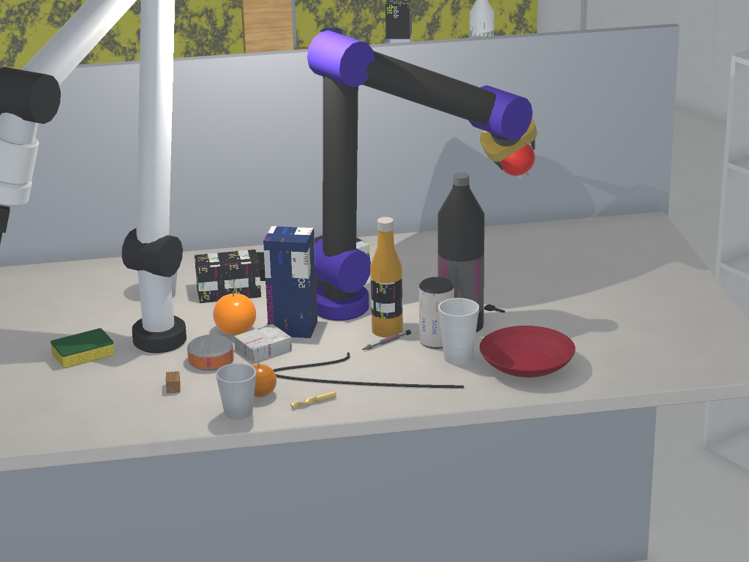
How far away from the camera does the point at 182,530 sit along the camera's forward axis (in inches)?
152.94

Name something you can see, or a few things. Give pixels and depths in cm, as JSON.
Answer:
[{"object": "box", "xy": [291, 279], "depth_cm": 316.7}, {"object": "bottle", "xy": [386, 283], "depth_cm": 316.3}]

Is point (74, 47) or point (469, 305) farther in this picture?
point (469, 305)

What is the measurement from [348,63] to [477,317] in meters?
0.520

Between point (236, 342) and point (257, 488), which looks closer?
point (236, 342)

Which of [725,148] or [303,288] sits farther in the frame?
[725,148]

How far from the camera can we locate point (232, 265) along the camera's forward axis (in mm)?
3338

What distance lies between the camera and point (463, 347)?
3.089 meters

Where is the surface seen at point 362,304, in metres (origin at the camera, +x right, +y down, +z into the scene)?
(-0.024, 0.046, 3.284)

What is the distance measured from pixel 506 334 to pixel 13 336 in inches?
37.32

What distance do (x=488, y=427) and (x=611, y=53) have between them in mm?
919

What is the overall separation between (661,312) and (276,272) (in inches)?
29.78

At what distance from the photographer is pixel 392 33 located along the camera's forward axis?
15.783 ft

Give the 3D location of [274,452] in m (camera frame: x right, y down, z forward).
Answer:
(-0.227, 0.390, 3.833)

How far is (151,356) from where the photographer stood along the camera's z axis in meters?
3.163

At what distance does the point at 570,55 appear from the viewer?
11.584 ft

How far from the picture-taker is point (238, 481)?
12.634 feet

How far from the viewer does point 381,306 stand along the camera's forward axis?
125.44 inches
